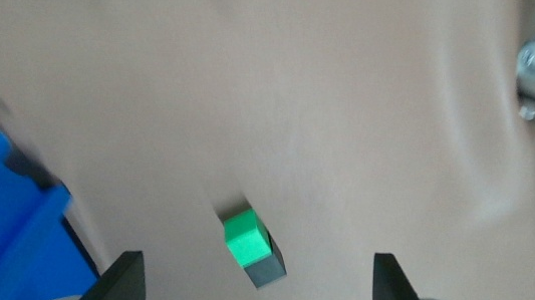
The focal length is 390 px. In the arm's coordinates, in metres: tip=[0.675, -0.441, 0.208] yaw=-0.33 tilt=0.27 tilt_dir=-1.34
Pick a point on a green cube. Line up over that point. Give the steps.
Green cube: at (246, 232)
Where the gripper would land: (241, 140)
Offset right in the picture ~ 0.000 m
Offset up in the picture ~ -0.087 m
Picture right, in the arm's axes = (cos(yaw), sin(yaw)) = (cos(-0.33), sin(-0.33)) = (0.946, -0.324)
Picture up, in the arm's axes = (-sin(yaw), cos(yaw)) = (0.324, 0.946)
Move = offset right * picture right + offset up * picture up = 0.000 * (0.946, -0.324) + (-0.087) * (0.324, 0.946) = (-0.028, -0.082) m
New position = tip + move = (0.675, -0.441) + (-0.028, -0.082) = (0.647, -0.523) m
Length of the move = sqrt((-0.028)**2 + (-0.082)**2) = 0.087 m
Already lined up (within 0.02 m)? 0.087 >= 0.02, so no
